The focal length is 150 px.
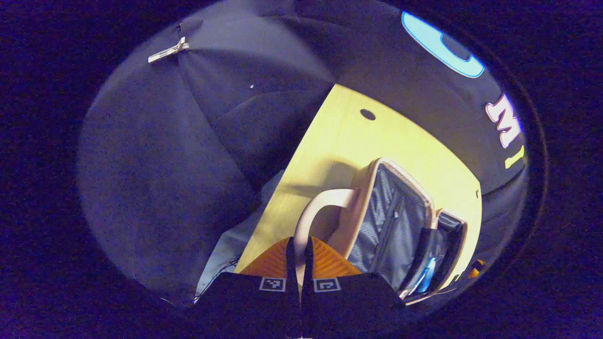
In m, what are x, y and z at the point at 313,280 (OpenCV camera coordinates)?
(0.007, 0.071, 0.066)

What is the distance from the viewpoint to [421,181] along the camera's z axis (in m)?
0.395

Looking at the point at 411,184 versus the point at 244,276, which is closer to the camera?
the point at 244,276

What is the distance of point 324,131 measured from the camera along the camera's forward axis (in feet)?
1.343

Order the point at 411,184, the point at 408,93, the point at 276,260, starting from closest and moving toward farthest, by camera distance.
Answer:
1. the point at 276,260
2. the point at 411,184
3. the point at 408,93

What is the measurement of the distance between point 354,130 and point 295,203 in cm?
30.9

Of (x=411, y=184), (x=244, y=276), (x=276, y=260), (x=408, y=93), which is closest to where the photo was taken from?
(x=244, y=276)

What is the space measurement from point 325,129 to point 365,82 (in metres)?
0.293

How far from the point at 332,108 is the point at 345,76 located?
0.178 metres

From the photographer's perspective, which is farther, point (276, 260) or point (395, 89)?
point (395, 89)

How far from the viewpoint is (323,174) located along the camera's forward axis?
1.133ft

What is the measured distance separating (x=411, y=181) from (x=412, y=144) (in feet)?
1.049

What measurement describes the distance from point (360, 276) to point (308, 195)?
253mm

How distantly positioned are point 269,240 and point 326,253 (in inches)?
7.27

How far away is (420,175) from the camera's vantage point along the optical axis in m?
0.406

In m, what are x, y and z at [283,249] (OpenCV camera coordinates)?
(-0.015, 0.072, 0.109)

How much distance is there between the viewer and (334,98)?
1.585ft

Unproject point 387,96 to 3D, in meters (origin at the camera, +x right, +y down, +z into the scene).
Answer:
(0.329, -0.330, 0.439)

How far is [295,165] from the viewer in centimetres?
34.5

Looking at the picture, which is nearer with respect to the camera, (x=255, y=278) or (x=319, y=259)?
(x=255, y=278)

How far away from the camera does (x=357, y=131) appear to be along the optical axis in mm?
431

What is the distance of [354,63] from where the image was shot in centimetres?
35.6

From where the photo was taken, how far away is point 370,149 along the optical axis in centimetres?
40.9
